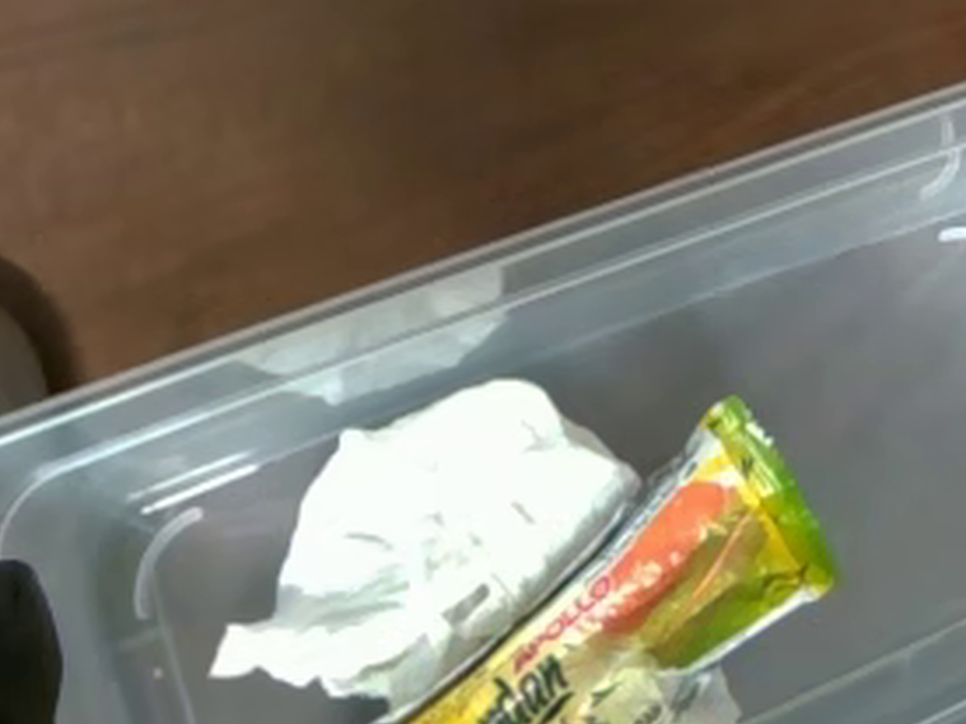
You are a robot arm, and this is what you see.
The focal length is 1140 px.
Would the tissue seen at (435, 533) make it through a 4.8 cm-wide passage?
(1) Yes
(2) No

2

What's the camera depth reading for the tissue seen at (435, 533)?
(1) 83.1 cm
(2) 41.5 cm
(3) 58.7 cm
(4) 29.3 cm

4

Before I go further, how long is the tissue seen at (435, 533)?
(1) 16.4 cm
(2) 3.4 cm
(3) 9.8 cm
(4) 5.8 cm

3

